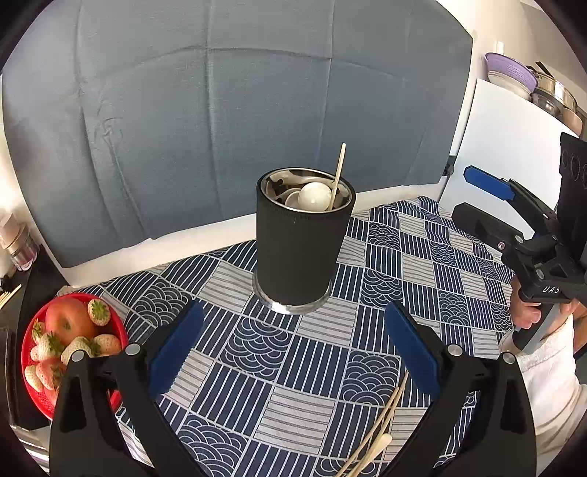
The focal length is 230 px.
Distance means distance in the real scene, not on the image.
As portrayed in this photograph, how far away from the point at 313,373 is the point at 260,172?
32.9 centimetres

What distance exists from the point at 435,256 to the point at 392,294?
174 millimetres

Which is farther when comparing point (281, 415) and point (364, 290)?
point (364, 290)

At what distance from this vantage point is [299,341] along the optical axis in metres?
0.265

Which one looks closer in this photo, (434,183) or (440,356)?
(440,356)

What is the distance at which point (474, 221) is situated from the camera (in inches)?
4.19

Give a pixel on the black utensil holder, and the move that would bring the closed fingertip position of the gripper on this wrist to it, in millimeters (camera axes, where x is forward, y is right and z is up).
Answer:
(299, 253), offset (100, 7, 19)

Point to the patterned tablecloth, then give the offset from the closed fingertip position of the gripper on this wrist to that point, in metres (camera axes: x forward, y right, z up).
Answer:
(301, 371), offset (0.104, 0.011, -0.122)

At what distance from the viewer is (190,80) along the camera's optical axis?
9.12 inches

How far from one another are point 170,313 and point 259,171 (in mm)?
276

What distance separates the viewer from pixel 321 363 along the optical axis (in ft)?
0.799

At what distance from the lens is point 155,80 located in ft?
0.675

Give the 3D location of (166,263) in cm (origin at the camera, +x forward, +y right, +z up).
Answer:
(33.3, -21.0, -4.2)

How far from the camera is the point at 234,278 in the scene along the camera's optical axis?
328 millimetres

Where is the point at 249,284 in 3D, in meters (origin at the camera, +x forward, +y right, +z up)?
(0.327, -0.064, -0.068)

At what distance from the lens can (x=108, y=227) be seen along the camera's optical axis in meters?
0.300

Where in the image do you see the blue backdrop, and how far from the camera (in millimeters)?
[235,110], 294 millimeters

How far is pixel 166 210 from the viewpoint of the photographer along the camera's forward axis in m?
0.346

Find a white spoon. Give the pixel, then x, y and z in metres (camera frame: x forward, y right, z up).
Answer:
[314,196], at (0.269, 0.026, 0.050)

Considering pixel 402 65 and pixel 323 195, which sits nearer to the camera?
pixel 323 195

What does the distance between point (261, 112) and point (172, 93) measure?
14.3 cm
